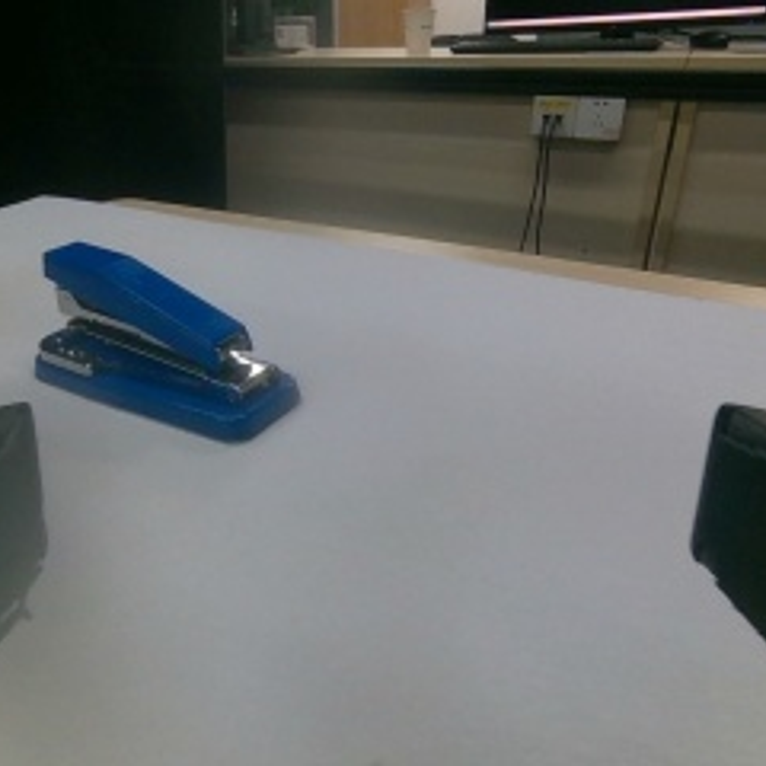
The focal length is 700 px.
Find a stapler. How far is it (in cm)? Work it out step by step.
Location: (145, 355)
Edge pixels: (143, 412), (184, 291)
Size in the image = √((184 - 143)² + (412 - 291)²) = 128 px
True size ≈ 5.6 cm
Distance = focal length · true size / size in the image = 700 · 5.6 / 128 = 30.6 cm
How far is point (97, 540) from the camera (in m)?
0.233
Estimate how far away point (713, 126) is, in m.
1.299
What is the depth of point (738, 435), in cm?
7.6
